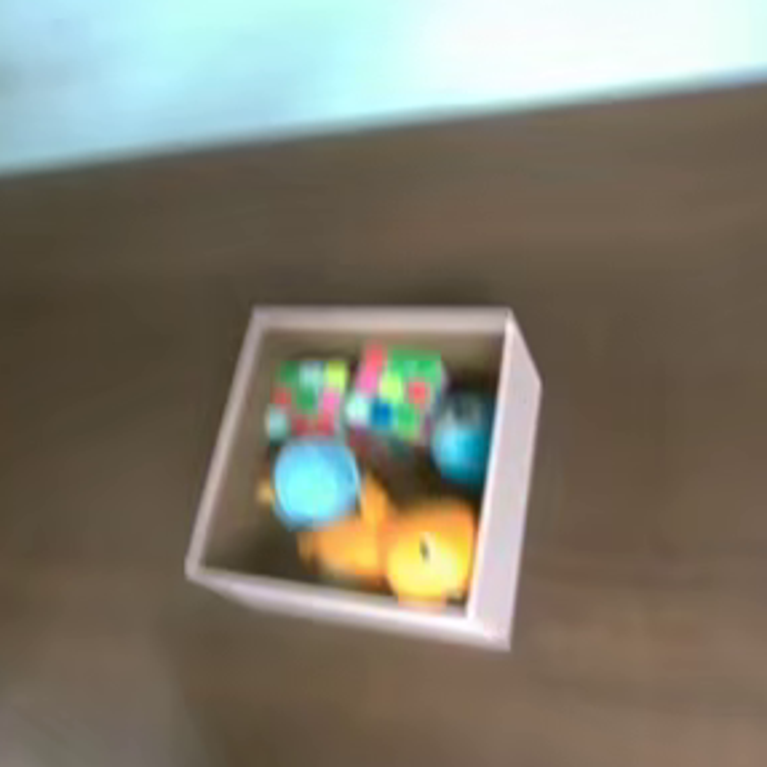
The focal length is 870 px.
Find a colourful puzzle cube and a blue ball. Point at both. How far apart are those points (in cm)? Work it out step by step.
Colourful puzzle cube: pixel (399, 378), depth ≈ 60.4 cm
Blue ball: pixel (316, 471), depth ≈ 55.9 cm
Offset in the image plane ≈ 8.0 cm
Depth offset = 60.4 - 55.9 = 4.5 cm
Distance = √(offset in the image plane² + depth offset²) = √(8.0² + 4.5²) = 9.2 cm
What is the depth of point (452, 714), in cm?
54.7
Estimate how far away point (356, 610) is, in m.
0.524
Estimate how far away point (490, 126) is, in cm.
75.7
